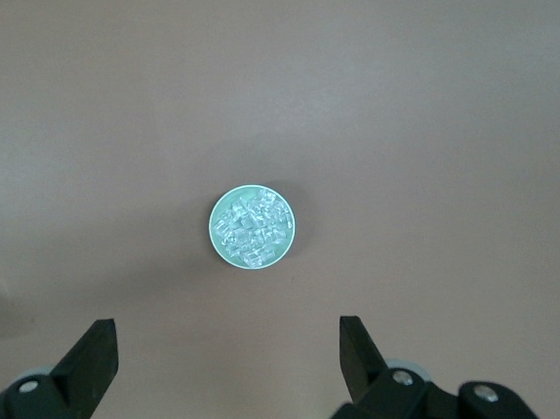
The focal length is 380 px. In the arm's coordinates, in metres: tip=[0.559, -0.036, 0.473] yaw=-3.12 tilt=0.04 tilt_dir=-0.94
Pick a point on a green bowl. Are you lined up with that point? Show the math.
Green bowl: at (246, 192)
Where the gripper would land: (250, 200)
Error right in the picture ≈ -0.006 m
Error up in the picture ≈ 0.014 m
Picture right, in the arm's axes = (cos(yaw), sin(yaw)) = (cos(-3.12), sin(-3.12)) = (-1.000, -0.022)
Picture up, in the arm's axes = (-sin(yaw), cos(yaw)) = (0.022, -1.000)
Move = error right × picture right + error up × picture up = -0.006 × (-1.000, -0.022) + 0.014 × (0.022, -1.000) = (0.006, -0.014) m
Goal = tip + move = (0.559, -0.036) + (0.006, -0.014) = (0.565, -0.050) m
Distance to move = √(0.006² + (-0.014)²) = 0.015 m
Lined up (within 0.02 m)? 0.015 < 0.02, so yes
